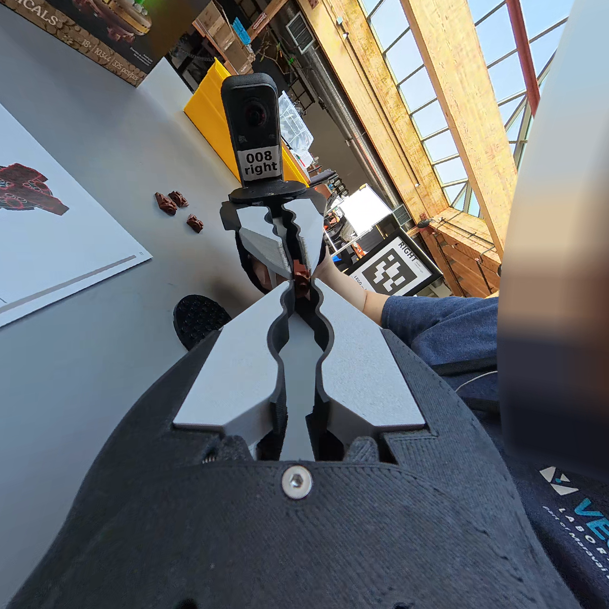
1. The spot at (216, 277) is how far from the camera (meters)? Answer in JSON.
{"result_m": 0.260}
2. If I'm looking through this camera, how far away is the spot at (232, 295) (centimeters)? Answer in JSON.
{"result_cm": 26.6}
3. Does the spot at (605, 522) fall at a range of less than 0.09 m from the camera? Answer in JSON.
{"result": false}
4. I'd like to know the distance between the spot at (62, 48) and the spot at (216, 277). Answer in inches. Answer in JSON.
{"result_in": 10.7}
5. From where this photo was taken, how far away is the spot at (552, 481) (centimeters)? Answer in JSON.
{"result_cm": 20.8}
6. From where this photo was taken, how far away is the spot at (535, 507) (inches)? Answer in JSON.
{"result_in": 7.8}
